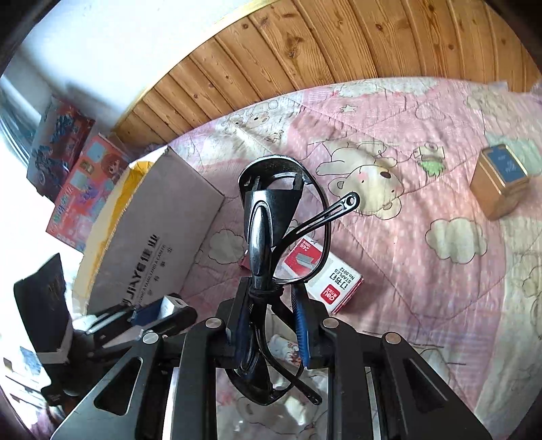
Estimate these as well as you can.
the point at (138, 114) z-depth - 21.6 in
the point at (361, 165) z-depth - 8.3 in
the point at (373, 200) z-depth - 7.4 in
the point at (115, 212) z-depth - 13.6 in
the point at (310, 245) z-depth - 7.2 in
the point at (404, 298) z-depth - 5.2 in
